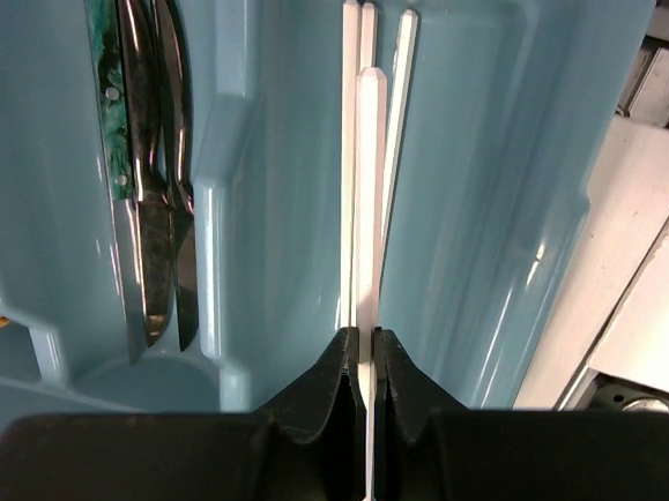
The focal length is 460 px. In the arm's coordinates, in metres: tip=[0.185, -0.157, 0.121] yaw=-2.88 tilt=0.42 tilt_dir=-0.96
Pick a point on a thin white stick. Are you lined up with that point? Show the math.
Thin white stick: at (350, 39)
Where the gripper would land: (365, 338)
Error right in the image ≈ -0.023 m
Error up in the image ≈ 0.090 m
Image right, in the arm's axes = (cos(yaw), sin(yaw)) = (cos(-2.88), sin(-2.88)) = (-0.966, -0.259)
Image up, in the arm's axes = (-sin(yaw), cos(yaw)) = (0.259, -0.966)
Move = error right × image right + error up × image up = -0.023 × (-0.966, -0.259) + 0.090 × (0.259, -0.966) = (0.046, -0.081) m
Target = tip + move = (0.185, -0.157) + (0.046, -0.081) = (0.231, -0.238) m
Length of the move = √(0.046² + (-0.081)²) = 0.093 m
Lined up (within 0.02 m)? 0.093 ≥ 0.02, so no
